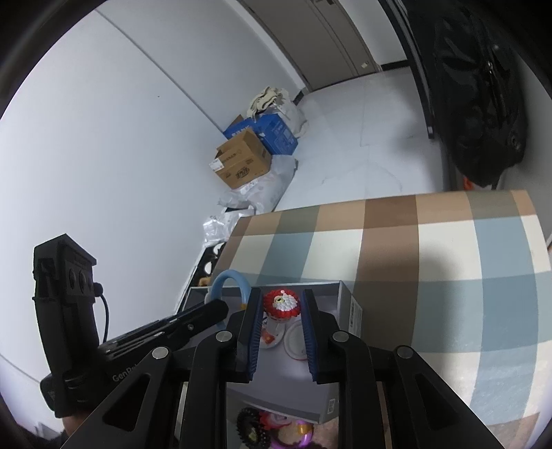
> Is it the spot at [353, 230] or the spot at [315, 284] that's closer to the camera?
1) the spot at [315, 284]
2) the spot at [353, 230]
1
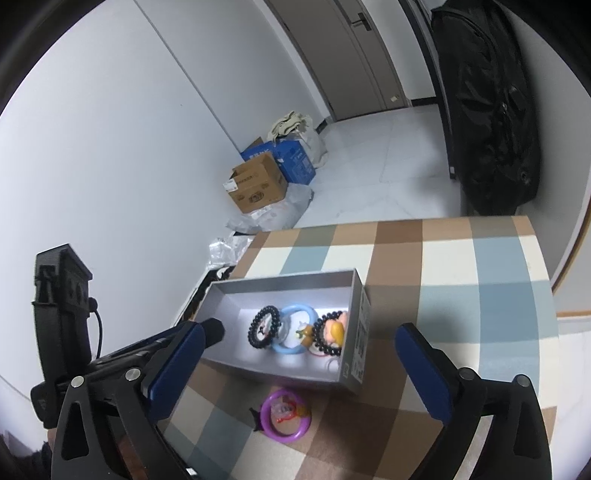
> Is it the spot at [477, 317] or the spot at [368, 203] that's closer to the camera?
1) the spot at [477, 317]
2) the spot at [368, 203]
1
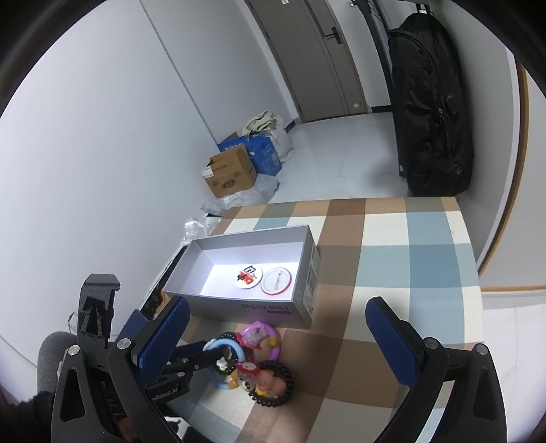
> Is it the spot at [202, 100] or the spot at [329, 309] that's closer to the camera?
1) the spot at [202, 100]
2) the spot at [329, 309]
2
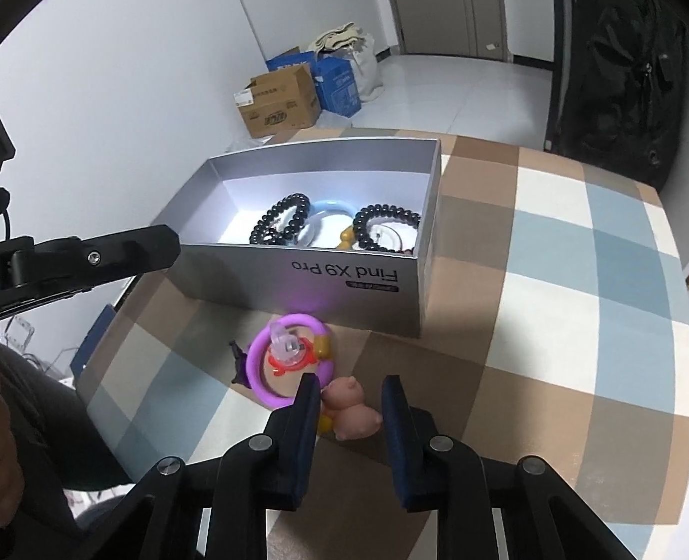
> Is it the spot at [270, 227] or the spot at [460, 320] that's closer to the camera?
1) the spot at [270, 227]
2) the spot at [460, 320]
2
